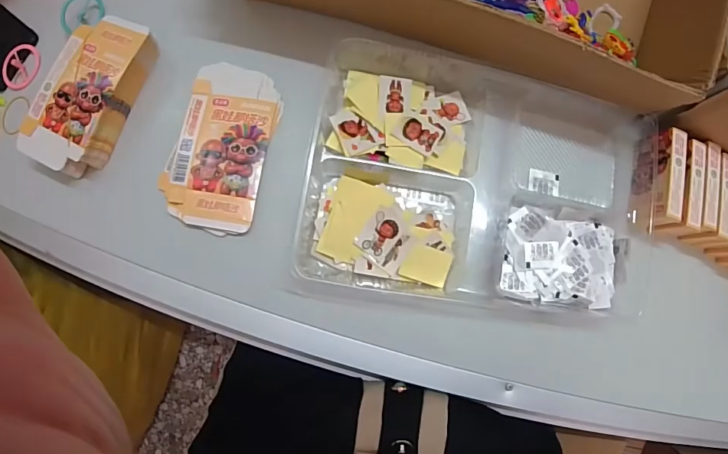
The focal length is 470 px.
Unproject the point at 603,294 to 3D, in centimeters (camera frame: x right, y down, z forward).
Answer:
(22.4, 6.4, 40.0)

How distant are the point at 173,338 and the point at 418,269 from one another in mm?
764

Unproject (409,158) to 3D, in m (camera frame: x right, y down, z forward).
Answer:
(0.039, -0.059, 0.400)

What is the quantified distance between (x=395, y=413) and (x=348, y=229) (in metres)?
0.162

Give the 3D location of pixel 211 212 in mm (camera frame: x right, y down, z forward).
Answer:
(-133, -14, 394)

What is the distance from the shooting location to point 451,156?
1.350 feet

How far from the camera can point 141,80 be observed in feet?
1.322

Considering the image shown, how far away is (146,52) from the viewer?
39.0cm

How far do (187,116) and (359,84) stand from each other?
16.0cm

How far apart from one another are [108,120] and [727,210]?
0.598m

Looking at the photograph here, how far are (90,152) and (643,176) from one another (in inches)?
20.54

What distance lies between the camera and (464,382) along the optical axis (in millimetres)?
405

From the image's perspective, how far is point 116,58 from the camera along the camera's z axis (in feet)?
1.174

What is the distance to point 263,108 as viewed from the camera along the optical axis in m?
0.409

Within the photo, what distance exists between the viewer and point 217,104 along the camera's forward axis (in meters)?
0.404

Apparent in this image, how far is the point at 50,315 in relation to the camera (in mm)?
578

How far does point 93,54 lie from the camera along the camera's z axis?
14.11 inches
